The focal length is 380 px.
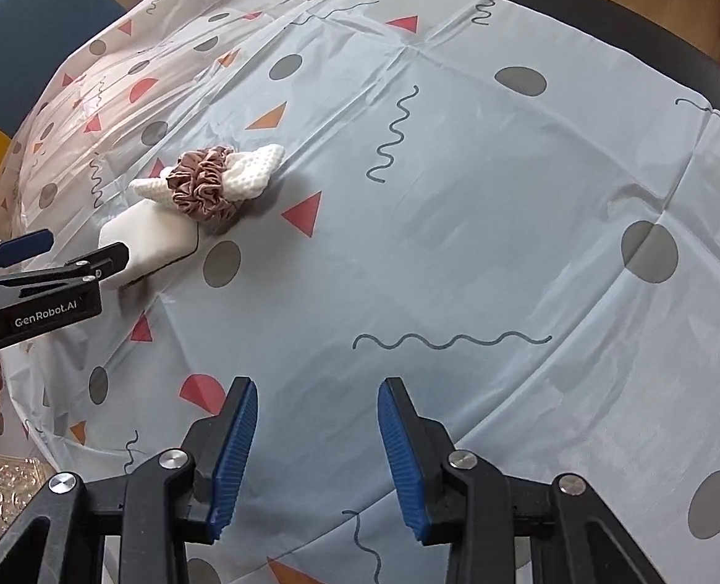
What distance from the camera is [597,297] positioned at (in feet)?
0.47

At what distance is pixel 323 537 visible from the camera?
0.496 ft

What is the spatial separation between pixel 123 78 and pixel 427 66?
373mm

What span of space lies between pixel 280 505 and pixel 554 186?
20.6cm

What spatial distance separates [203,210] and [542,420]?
0.674 ft

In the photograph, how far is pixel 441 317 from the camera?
16.8cm

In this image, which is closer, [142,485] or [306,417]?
[142,485]

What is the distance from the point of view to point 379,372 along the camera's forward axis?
0.17m

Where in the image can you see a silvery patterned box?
(4, 478)

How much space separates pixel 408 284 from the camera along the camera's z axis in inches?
7.03

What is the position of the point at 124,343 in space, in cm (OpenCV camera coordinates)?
(-17.4, 4.0, 24.2)

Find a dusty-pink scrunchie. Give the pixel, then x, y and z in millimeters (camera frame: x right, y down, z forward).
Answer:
[201,184], at (-88, -61, 193)

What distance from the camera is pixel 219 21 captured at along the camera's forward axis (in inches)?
15.07

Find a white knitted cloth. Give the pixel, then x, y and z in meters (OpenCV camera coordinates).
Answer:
[258, 172], at (-0.056, -0.067, 0.200)

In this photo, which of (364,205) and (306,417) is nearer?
(306,417)

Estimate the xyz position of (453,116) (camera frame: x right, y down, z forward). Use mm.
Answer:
(55, -98, 195)

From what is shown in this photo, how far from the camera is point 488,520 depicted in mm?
60

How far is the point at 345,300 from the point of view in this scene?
0.617 feet

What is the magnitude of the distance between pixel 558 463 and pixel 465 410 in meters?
0.05

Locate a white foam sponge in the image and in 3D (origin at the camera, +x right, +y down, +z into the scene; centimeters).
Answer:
(152, 237), at (-14.4, -3.8, 23.5)
